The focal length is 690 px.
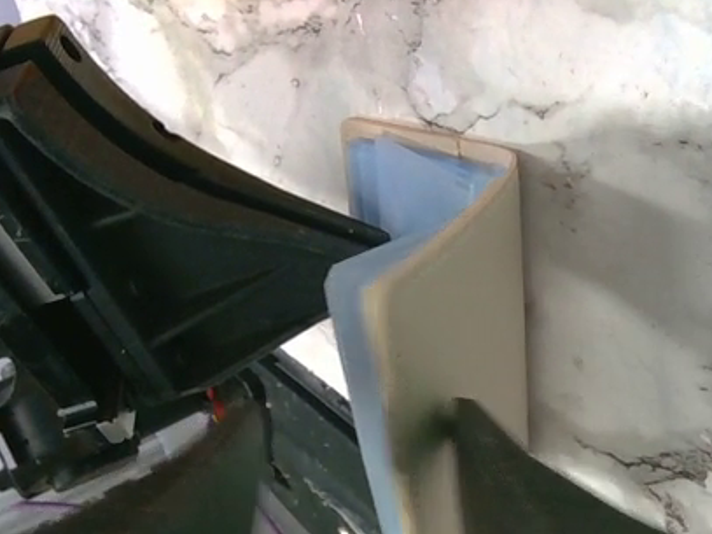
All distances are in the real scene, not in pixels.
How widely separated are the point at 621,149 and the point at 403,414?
0.077 m

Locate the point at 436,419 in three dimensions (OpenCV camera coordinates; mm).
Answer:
(18, 33, 147)

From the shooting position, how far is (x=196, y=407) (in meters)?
0.491

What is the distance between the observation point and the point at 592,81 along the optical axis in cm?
15.5

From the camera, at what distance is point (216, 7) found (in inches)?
11.56

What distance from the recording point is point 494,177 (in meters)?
0.182

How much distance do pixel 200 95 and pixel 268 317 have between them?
0.167 metres

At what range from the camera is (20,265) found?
0.563ft

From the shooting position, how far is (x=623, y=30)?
14.4cm

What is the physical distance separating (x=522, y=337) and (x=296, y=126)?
0.129m

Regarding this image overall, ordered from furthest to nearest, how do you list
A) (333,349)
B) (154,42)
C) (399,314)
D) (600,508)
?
(154,42), (333,349), (399,314), (600,508)

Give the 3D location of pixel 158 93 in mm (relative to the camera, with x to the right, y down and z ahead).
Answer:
(-108, -95, 390)

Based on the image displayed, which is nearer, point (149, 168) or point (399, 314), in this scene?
point (399, 314)

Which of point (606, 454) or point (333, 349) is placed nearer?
point (606, 454)

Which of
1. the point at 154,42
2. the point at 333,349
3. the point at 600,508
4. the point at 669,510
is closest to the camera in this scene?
the point at 600,508

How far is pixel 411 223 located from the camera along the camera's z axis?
22.2 cm

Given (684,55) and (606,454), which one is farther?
(606,454)

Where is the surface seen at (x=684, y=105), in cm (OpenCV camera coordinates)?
(6.7, -3.3, 13.8)

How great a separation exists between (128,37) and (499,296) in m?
0.305

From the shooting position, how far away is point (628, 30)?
14.4cm

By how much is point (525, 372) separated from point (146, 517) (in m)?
0.145

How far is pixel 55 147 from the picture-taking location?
159mm

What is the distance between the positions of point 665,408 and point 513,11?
105 mm
